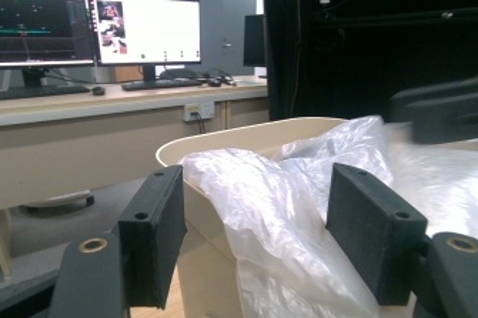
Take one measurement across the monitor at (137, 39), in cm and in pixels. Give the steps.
True size ≈ 57.8 cm
Opposite edges: (94, 39), (199, 39)
Apparent size = 199 - 94 = 105 px
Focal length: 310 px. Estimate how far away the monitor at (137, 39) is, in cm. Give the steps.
Depth = focal length · true size / apparent size = 310 · 57.8 / 105 = 170.6 cm
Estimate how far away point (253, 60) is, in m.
2.241
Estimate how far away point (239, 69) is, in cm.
511.8
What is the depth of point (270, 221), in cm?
10.6
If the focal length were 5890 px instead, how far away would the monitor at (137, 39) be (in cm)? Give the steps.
Depth = focal length · true size / apparent size = 5890 · 57.8 / 105 = 3242.3 cm
